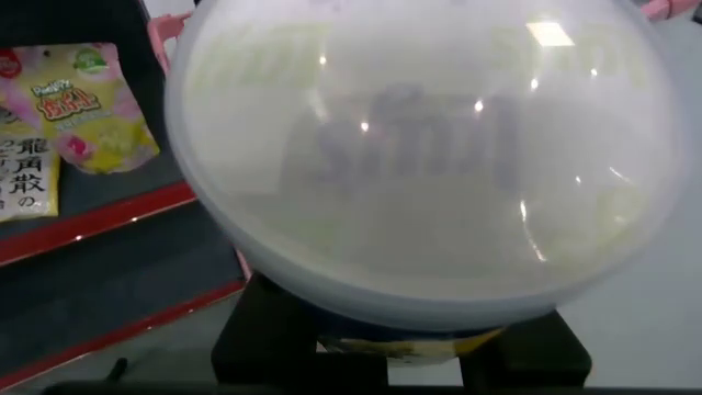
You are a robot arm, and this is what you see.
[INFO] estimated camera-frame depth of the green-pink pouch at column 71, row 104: 0.520 meters
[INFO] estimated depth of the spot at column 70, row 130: 0.543 meters
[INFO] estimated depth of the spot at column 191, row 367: 0.955 meters
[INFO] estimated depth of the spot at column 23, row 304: 0.876 meters
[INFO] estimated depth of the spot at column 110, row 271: 0.931 meters
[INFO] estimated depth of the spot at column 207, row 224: 1.009 meters
